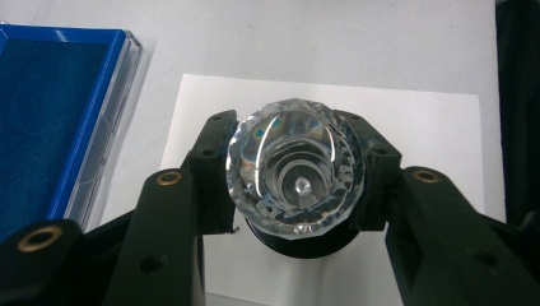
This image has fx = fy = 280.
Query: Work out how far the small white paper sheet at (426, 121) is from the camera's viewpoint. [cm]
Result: I'd estimate 12.8cm.
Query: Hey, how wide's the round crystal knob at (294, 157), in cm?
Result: Around 4.1cm, I'd say.
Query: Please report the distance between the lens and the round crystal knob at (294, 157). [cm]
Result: Around 8.7cm.
